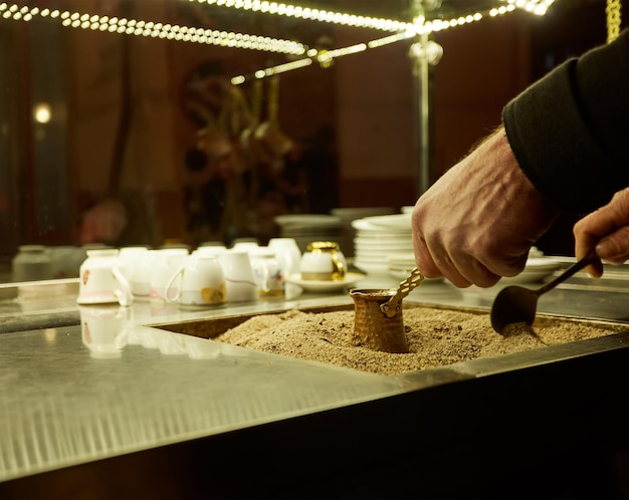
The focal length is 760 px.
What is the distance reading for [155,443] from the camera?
2.26 ft

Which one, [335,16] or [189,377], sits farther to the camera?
[335,16]

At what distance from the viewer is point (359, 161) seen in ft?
11.1

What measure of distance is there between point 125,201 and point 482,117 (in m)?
2.29

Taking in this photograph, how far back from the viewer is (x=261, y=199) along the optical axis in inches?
114

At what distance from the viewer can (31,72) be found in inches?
92.7

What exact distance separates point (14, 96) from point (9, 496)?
6.43ft

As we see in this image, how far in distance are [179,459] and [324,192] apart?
2.49 meters

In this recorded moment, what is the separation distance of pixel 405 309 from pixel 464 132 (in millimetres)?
2385

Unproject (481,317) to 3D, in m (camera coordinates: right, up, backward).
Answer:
(0.37, -0.15, -1.66)

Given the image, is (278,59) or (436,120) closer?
(278,59)

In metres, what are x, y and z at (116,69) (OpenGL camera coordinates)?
(-0.66, 0.60, -2.54)

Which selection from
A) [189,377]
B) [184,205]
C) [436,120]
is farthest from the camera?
[436,120]

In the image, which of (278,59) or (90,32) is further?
(278,59)

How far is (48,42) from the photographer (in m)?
2.40

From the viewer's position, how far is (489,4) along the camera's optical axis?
2.58 meters

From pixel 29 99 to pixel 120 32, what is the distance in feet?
1.31

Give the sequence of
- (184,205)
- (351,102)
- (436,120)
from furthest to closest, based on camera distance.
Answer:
(436,120)
(351,102)
(184,205)

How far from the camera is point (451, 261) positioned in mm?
1080

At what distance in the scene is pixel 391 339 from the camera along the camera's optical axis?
4.42 feet

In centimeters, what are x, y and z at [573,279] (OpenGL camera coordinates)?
(79, -9, -232)

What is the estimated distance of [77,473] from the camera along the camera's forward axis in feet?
2.09

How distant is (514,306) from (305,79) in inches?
71.5
